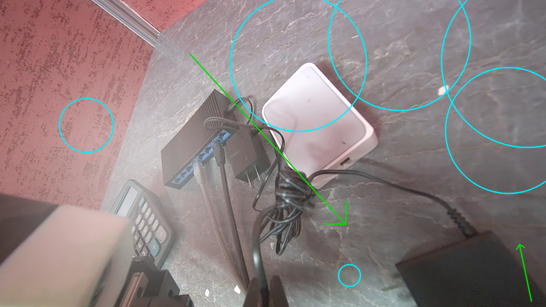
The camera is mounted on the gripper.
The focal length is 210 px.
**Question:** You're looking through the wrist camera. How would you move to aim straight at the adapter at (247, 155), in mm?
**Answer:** 13 mm left, 2 mm up.

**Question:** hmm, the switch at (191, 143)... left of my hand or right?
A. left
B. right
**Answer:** A

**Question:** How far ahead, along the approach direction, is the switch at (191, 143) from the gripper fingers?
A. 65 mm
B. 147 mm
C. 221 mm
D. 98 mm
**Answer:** C

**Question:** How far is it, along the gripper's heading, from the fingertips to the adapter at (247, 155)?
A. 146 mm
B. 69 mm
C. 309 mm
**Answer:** A

